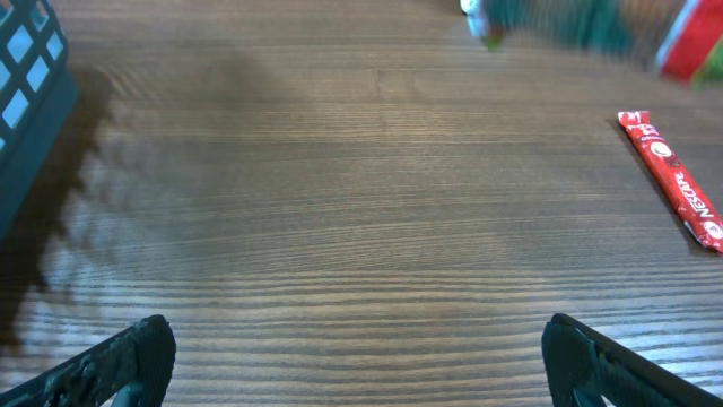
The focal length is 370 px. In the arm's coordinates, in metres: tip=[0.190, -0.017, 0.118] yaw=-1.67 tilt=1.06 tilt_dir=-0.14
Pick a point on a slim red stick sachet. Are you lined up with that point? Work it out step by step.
Slim red stick sachet: pixel (672, 181)
Spot straight below the gripper: (338, 398)
Offset right in the image ≈ 0.282 m
Offset up in the image ≈ 0.173 m
Image right, in the arm's axes = (cos(yaw), sin(yaw)) = (cos(-1.67), sin(-1.67)) = (-0.099, -0.995)
Image up, in the arm's axes = (-sin(yaw), cos(yaw)) = (0.995, -0.099)
Move = offset right × image right + offset up × image up = 0.282 × (-0.099, -0.995) + 0.173 × (0.995, -0.099) = (0.144, -0.298) m
Target = tip + move = (0.190, -0.017) + (0.144, -0.298) = (0.334, -0.315) m
Distance to move = √(0.144² + (-0.298)²) = 0.331 m
Lined up (within 0.02 m)? 0.331 ≥ 0.02, so no
